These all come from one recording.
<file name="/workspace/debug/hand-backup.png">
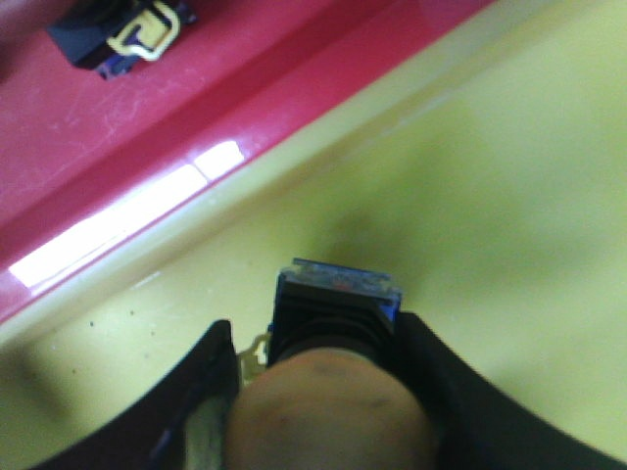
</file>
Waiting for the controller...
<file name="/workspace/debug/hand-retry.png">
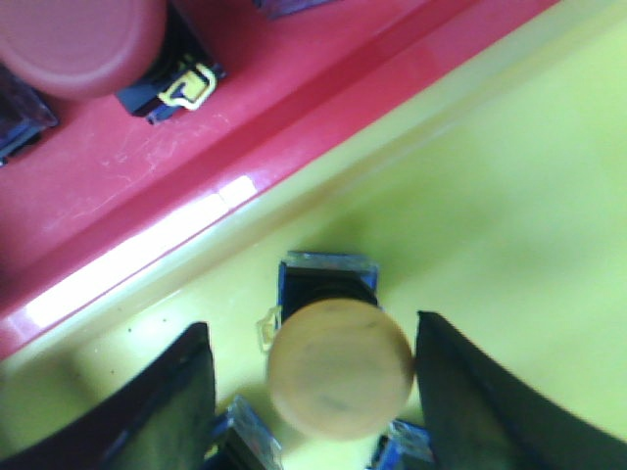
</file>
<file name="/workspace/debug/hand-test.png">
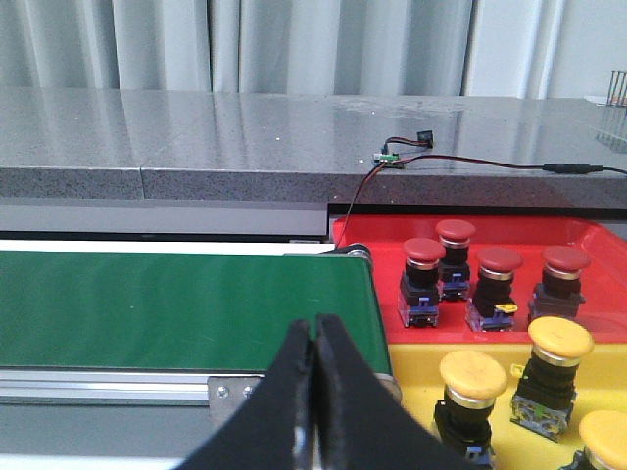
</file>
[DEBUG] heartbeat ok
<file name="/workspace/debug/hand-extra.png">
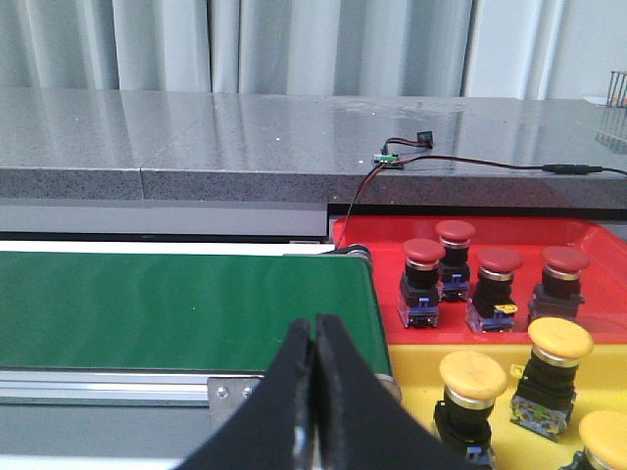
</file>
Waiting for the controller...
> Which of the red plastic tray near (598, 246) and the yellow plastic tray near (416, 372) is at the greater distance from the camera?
the red plastic tray
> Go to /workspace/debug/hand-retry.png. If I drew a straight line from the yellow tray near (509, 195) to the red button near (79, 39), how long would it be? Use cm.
15.9 centimeters
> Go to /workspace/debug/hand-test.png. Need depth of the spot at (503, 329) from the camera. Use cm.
42.3 centimeters
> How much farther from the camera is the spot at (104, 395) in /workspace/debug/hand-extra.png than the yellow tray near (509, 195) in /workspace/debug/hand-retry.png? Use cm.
10.0 centimeters
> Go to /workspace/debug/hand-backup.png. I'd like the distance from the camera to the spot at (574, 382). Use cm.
18.7 centimeters
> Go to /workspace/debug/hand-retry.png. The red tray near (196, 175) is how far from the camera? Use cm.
16.9 centimeters
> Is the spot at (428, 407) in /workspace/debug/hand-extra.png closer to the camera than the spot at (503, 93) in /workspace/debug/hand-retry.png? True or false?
false
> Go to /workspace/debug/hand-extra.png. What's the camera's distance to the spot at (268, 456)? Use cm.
6.3 centimeters
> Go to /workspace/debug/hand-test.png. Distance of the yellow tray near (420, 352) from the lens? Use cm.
37.5 centimeters
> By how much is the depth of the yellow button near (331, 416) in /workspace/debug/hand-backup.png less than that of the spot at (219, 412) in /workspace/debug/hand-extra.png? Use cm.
22.2 centimeters
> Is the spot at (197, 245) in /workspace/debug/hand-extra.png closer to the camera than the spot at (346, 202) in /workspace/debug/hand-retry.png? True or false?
false
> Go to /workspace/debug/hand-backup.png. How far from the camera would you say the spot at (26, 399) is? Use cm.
17.2 centimeters
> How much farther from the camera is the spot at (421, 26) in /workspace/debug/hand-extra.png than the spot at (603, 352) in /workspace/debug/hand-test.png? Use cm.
74.8 centimeters
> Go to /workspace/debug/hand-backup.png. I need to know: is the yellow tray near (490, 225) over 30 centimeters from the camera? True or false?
false
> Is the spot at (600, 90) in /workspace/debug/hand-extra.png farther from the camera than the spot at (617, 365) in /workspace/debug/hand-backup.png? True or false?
true
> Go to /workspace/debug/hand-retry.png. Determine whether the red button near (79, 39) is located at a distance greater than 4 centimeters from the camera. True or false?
true
